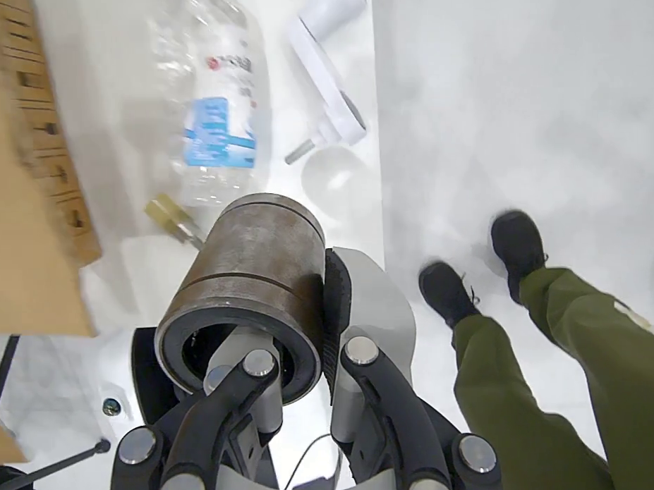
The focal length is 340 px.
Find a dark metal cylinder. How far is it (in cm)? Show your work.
Location: (257, 270)
Edge pixels: (181, 286), (321, 303)
Span in the image = √((321 − 181)² + (303 − 286)²) = 141 px
Physical span ≈ 4.4 cm
Depth = focal length × physical span ÷ span in the image = 340 × 4.4 ÷ 141 = 10.6 cm
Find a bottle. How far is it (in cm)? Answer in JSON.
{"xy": [207, 53], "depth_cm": 22.2}
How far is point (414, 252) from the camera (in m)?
0.935
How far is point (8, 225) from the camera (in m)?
0.153
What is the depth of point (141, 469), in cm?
6.9
